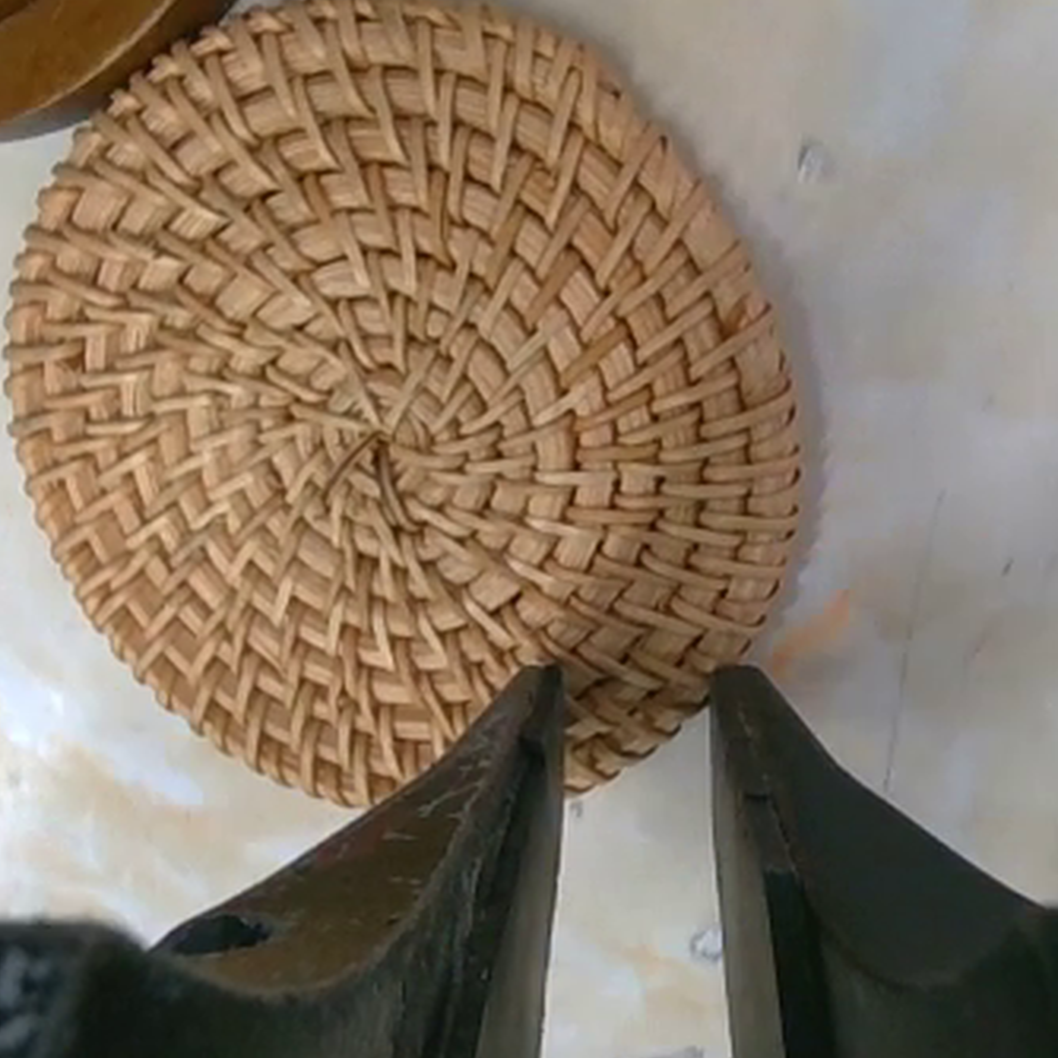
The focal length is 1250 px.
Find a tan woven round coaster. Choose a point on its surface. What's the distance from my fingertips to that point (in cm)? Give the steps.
Where the fingertips would meet: pixel (640, 667), depth ≈ 14.9 cm
Tan woven round coaster: pixel (400, 384), depth ≈ 14.2 cm
Ahead = object depth − fingertip depth = 14.2 − 14.9 = -0.7 cm
Right of the fingertips ≈ -2.7 cm
Down from the fingertips ≈ -3.3 cm
Distance = √(ahead² + right² + down²) = √((-0.7)² + (-2.7)² + (-3.3)²) = 4.3 cm
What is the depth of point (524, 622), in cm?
14.7
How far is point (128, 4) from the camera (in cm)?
13.2
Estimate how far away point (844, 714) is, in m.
0.149
